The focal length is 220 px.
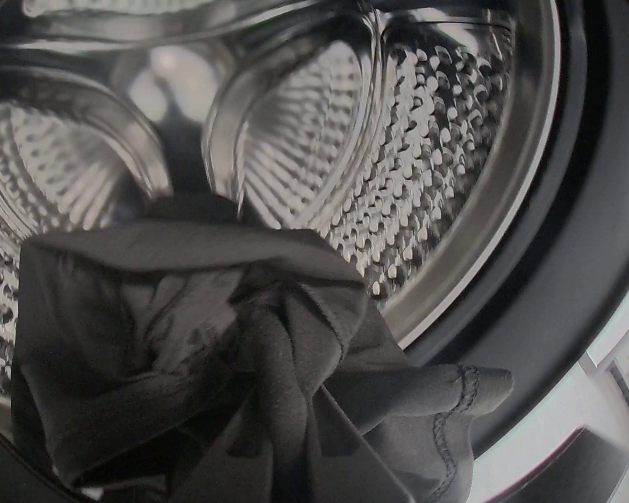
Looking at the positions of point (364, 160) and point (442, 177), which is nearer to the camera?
point (442, 177)

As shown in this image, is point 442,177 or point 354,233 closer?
point 442,177

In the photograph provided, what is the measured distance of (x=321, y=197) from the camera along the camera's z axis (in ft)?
1.100

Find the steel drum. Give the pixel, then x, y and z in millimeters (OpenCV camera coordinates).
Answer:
[399, 194], at (107, -71, 261)

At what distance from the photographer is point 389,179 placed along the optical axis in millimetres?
273

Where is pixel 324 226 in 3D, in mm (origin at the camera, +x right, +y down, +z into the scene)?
(17, -40, 345)

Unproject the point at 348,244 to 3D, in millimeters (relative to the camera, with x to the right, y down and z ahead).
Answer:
(48, -10, 305)

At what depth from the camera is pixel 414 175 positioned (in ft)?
0.801

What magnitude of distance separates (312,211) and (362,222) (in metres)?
0.084

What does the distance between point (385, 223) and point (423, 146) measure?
104mm

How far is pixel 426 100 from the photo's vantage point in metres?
0.210

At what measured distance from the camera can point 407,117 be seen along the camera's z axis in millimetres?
238

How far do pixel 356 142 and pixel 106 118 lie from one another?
0.308 m

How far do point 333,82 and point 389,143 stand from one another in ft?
0.354

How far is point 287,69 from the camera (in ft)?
0.592

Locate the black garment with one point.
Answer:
(236, 358)

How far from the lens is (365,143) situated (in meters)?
0.300

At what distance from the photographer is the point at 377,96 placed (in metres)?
0.261
